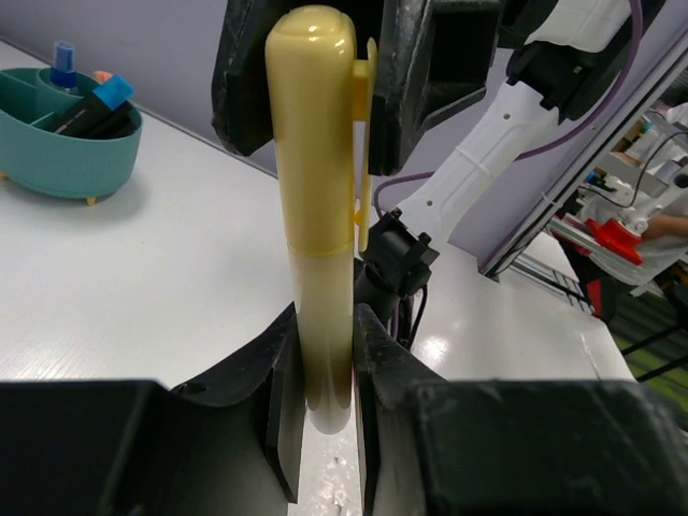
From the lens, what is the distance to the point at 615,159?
73.1 cm

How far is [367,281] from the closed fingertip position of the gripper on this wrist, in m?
0.371

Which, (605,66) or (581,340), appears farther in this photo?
(581,340)

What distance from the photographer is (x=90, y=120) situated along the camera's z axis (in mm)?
441

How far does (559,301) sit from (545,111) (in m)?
0.594

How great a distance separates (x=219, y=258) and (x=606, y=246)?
49.07 inches

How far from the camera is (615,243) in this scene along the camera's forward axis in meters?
1.304

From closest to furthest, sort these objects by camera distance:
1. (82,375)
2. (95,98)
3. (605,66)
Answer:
(82,375), (605,66), (95,98)

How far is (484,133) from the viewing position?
44.7cm

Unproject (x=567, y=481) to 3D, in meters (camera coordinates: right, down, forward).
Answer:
(0.016, 0.015, 0.029)

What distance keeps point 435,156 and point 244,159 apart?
33.8cm

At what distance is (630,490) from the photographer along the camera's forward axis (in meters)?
0.030

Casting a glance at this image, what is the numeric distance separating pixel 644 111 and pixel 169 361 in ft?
2.409

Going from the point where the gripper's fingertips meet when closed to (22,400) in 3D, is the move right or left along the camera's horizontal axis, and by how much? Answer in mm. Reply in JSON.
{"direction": "left", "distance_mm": 20}

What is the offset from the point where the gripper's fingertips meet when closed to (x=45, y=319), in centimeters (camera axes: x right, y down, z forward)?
(-26.3, 3.3, 22.2)

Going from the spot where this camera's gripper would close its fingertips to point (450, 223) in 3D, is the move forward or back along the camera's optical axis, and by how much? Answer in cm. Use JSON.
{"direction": "forward", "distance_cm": 32.2}

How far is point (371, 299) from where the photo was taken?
0.521m

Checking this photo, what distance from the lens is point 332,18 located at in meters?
0.066

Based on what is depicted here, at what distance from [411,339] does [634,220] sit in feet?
3.764

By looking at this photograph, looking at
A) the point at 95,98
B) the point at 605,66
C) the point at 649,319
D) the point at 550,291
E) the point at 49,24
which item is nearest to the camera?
the point at 605,66

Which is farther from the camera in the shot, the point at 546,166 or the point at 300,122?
the point at 546,166

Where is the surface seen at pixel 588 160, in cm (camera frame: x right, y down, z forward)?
(39.7, -17.0, 68.5)

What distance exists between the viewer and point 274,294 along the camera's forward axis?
0.529 metres

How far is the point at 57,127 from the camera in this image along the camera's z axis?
0.427 metres

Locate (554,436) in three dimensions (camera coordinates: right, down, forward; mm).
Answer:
(16, 13, 31)

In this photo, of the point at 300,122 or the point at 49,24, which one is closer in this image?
the point at 300,122
